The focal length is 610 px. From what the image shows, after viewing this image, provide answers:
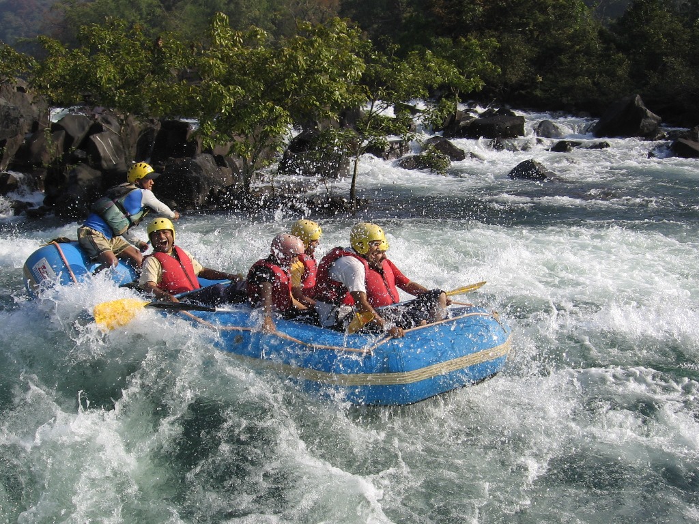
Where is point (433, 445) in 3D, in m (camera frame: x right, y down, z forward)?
(0.68, 1.51, 5.03)

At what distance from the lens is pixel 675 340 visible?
6.73 meters

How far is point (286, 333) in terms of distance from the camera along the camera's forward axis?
5.30 metres

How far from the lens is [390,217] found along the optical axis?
1287cm

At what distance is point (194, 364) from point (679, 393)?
4.52 metres

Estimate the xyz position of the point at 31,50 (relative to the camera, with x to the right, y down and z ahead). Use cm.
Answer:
(-3181, -2115, 6153)

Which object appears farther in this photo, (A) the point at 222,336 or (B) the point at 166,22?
(B) the point at 166,22

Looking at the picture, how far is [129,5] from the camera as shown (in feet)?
151

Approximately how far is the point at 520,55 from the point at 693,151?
10.6 m

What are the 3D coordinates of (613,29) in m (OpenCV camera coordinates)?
(12.62, -11.12, 29.41)

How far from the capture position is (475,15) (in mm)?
28188

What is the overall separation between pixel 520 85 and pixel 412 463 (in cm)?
2579

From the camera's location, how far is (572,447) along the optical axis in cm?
501

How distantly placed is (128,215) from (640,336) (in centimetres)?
609

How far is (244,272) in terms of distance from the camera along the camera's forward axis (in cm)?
946

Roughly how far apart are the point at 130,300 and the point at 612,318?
5.41 metres

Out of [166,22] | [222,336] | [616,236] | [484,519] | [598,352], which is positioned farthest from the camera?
[166,22]

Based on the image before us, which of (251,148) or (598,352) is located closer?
(598,352)

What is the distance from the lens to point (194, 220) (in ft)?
41.4

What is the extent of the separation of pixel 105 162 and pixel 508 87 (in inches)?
741

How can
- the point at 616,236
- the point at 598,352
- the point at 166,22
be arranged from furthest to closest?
1. the point at 166,22
2. the point at 616,236
3. the point at 598,352

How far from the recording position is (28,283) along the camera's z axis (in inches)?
266

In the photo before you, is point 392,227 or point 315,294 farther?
point 392,227
